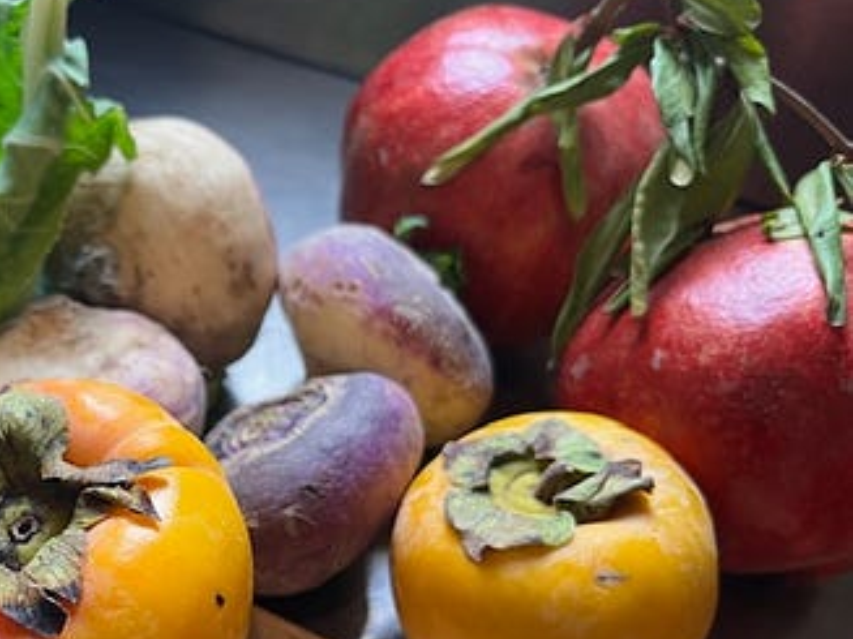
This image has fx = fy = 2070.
> From this vantage point, how far off is the purple-and-white root vegetable at pixel x=84, y=356?
[A] 46.5 cm
[B] 92.7 cm
[C] 23.3 cm
A
> From where this photo was taken, how far away is the purple turnip at pixel x=387, y=324?
[A] 47.3 cm
[B] 89.5 cm
[C] 25.0 cm
[D] 13.2 cm
A
> Distance between the orange persimmon at pixel x=43, y=590 and the purple-and-white root vegetable at pixel x=84, y=356 please
[A] 6.1 cm
[B] 10.3 cm
B
> Figure out whether the persimmon calyx at pixel x=22, y=507 or the spot at x=303, y=282 is nearer the camera.
[A] the persimmon calyx at pixel x=22, y=507
[B] the spot at x=303, y=282
A
> Quick one: depth of the spot at x=520, y=189?
[A] 33.8 cm
[B] 48.9 cm
[C] 23.4 cm
B
> What depth would a depth sensor at the camera report for the red pomegranate at pixel x=504, y=176?
[A] 48.8 cm
[B] 93.0 cm
A
